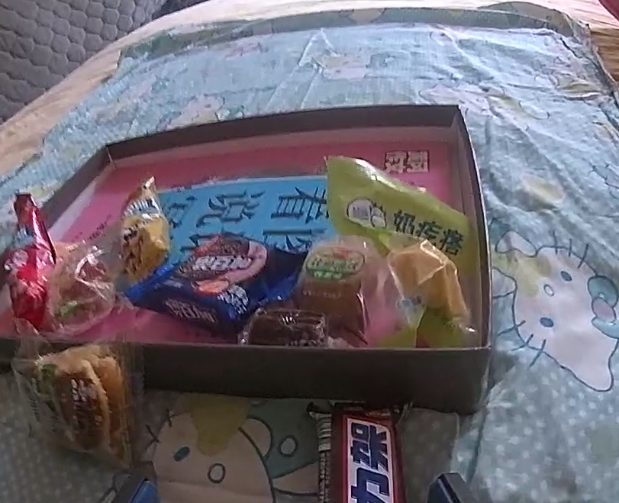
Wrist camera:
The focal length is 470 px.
Where along the depth axis is the surface at column 288, row 347, counting from the camera? 6.5 inches.
Where along the depth axis is the surface at column 337, row 82, counting from the camera? 18.1 inches.
Where along the depth axis is the surface at column 93, row 417, counting from the camera? 6.4 inches.
Where along the depth axis is the surface at column 167, row 282, counting from the camera? 8.5 inches.
Where along the depth axis is the surface at column 365, row 47, counting from the camera? 21.1 inches.
Where along the depth axis is the surface at column 473, row 464, counting from the camera? 5.5 inches.
Distance between the surface at column 288, row 347 and the surface at column 365, row 47 please 18.7 inches.
